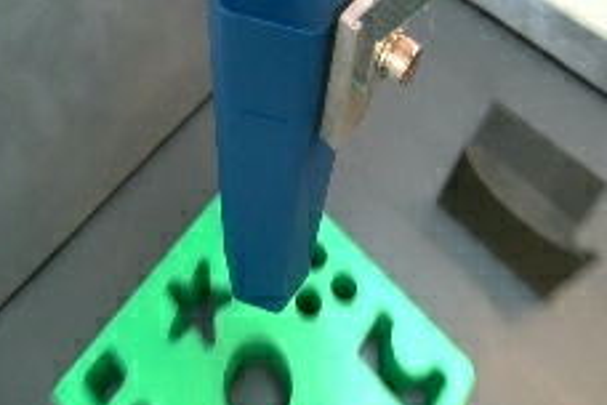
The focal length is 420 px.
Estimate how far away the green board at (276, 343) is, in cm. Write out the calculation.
Real span ≈ 29.0 cm
Endpoints: (91, 343), (453, 343)
Apparent span = 453 - 91 = 362 px
Distance = focal length * real span / apparent span = 420 * 29.0 / 362 = 33.6 cm
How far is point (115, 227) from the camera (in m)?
0.433
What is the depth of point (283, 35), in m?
0.114
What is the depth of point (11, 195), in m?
0.386
